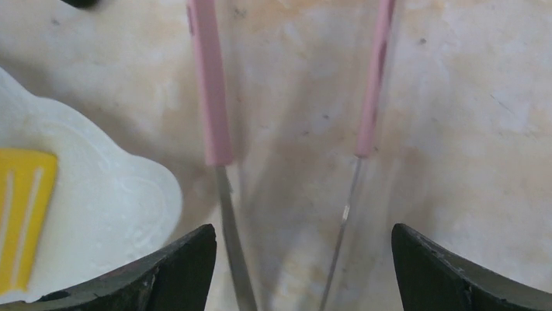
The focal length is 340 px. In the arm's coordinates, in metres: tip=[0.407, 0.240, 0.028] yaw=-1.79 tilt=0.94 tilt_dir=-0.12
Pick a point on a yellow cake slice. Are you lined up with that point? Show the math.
Yellow cake slice: at (19, 169)
Going straight down, the gripper lands at: (307, 230)
Offset right in the picture ≈ -0.129 m
Offset up in the picture ≈ 0.028 m
Picture right, in the arm's axes = (cos(yaw), sin(yaw)) = (cos(-1.79), sin(-1.79)) = (-0.217, -0.976)
Picture up, in the arm's axes = (-sin(yaw), cos(yaw)) = (0.976, -0.217)
Move = offset right × picture right + offset up × picture up = -0.129 × (-0.217, -0.976) + 0.028 × (0.976, -0.217) = (0.055, 0.120) m
New position = tip + move = (0.407, 0.240) + (0.055, 0.120) = (0.462, 0.360) m
Length of the move = √(0.055² + 0.120²) = 0.132 m
Lined up (within 0.02 m)? 0.132 ≥ 0.02, so no
